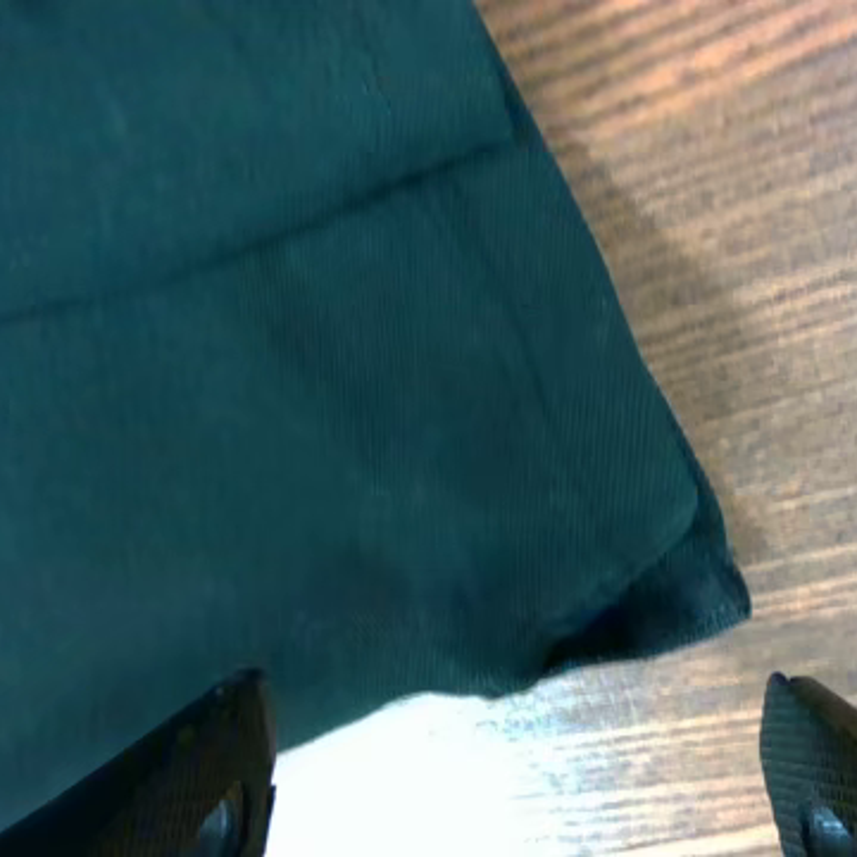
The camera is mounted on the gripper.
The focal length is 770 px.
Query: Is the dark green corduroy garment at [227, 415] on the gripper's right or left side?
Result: left
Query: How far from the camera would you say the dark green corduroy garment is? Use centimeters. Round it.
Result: 14cm
